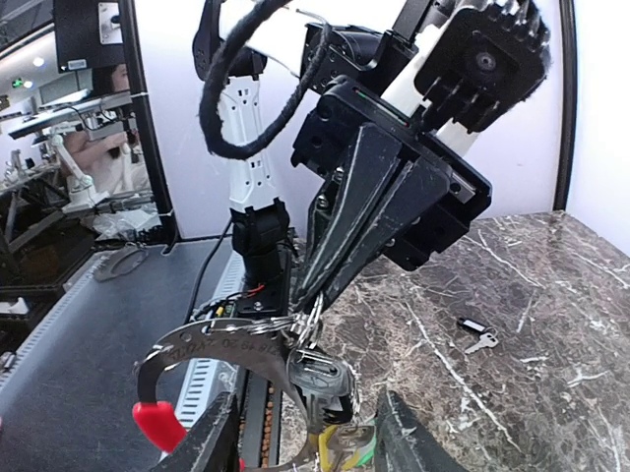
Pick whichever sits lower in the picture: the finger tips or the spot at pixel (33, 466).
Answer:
The spot at pixel (33, 466) is lower in the picture.
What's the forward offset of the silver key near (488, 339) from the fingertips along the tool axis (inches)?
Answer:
About 9.1 inches along the axis.
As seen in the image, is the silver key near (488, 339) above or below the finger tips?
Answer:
The silver key near (488, 339) appears above the finger tips in the image.
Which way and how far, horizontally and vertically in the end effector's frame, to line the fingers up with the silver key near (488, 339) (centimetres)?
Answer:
You'd move 24.1 centimetres to the right and 20.4 centimetres down.
